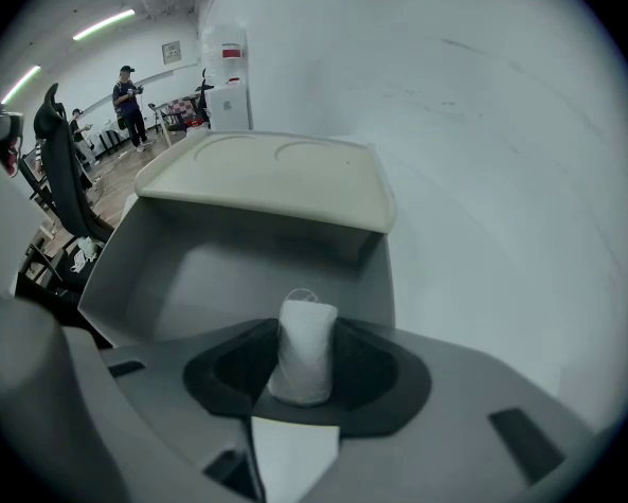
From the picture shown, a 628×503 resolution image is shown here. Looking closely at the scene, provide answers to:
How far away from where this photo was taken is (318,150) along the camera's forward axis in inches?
5.58

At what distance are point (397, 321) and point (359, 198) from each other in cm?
12.1

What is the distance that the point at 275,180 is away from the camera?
110 mm

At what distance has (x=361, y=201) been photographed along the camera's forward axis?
0.347ft

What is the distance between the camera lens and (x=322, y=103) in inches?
16.64

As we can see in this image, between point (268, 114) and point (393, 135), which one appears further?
point (268, 114)

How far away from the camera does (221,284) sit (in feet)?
0.426

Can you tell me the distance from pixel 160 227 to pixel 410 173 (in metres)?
0.442

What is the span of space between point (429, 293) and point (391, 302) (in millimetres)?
110

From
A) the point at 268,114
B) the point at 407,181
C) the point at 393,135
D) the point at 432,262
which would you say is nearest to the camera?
the point at 432,262

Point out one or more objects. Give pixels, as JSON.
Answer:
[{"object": "person", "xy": [127, 99]}]

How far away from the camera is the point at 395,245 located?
0.189 meters

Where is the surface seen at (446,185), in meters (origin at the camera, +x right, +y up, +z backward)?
(0.291, 0.138, -0.277)

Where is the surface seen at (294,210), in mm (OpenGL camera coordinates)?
(-12, 26, -98)

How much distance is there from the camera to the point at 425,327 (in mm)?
136

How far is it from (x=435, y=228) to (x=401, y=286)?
5.08 inches

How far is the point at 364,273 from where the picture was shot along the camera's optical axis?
0.134m

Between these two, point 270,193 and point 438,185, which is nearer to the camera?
point 270,193
